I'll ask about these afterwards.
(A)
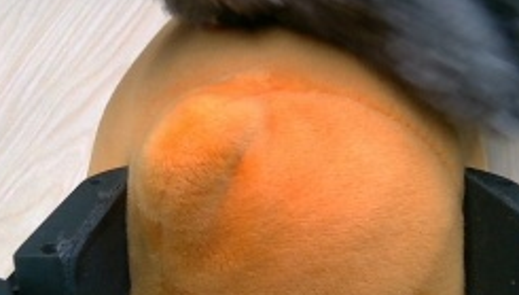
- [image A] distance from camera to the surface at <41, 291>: 0.06 metres
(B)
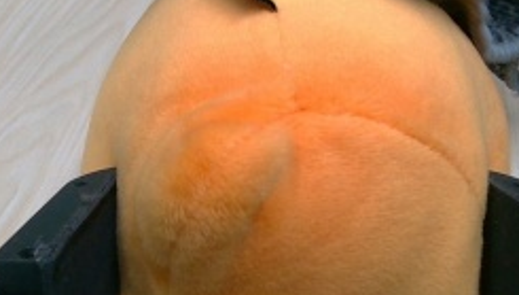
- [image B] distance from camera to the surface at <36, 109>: 0.24 metres
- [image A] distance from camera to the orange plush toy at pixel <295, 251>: 0.07 metres
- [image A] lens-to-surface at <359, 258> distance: 0.07 metres
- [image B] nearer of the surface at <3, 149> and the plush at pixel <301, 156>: The plush at pixel <301, 156>
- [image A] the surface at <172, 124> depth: 0.07 metres
